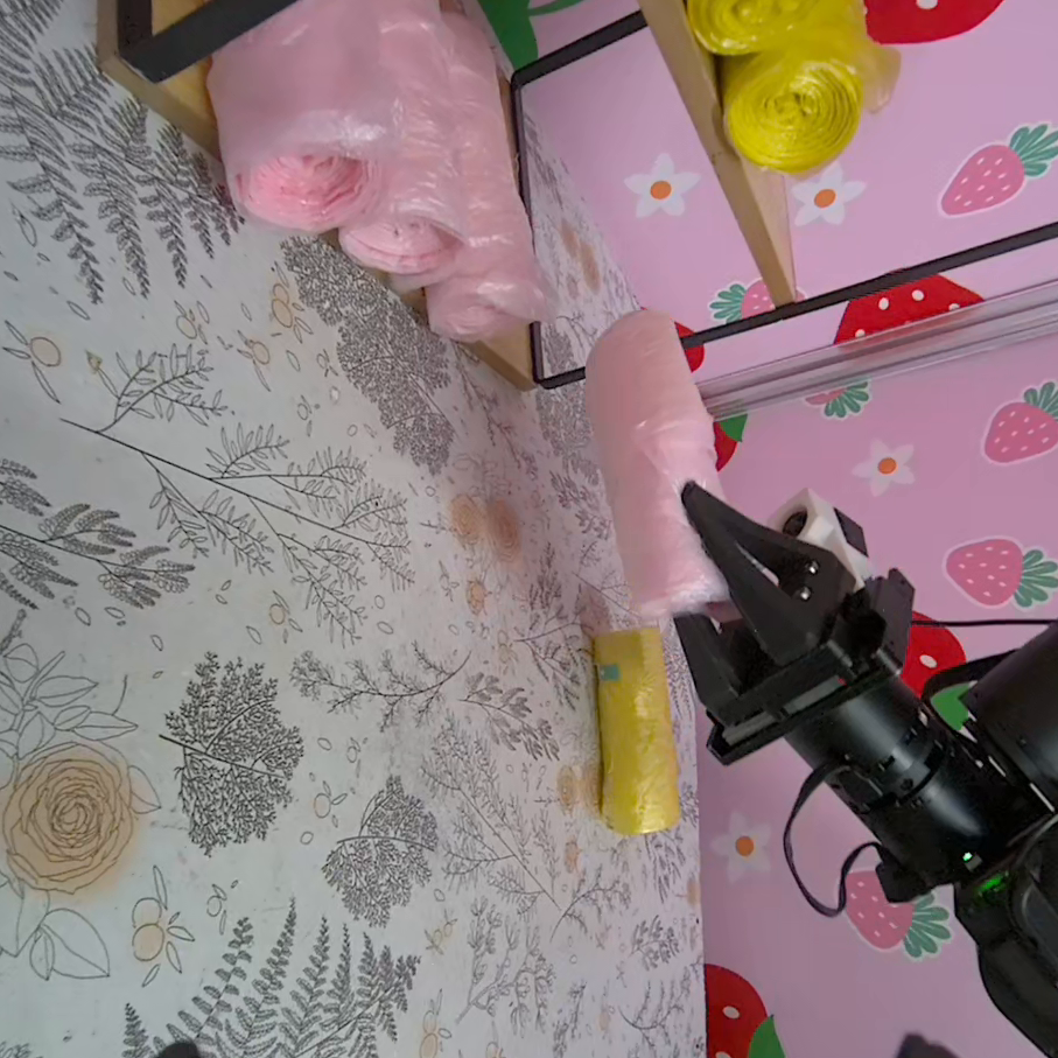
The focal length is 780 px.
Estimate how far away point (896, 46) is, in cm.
57.2
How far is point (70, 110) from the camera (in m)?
0.245
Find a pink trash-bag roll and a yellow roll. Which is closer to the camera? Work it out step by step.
Pink trash-bag roll: pixel (645, 407), depth: about 35.1 cm
Yellow roll: pixel (630, 654), depth: about 53.5 cm
Depths: 35.1 < 53.5
Closer: pink trash-bag roll
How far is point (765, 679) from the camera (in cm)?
32.9
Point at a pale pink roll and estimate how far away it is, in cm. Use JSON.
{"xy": [303, 91], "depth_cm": 26.0}
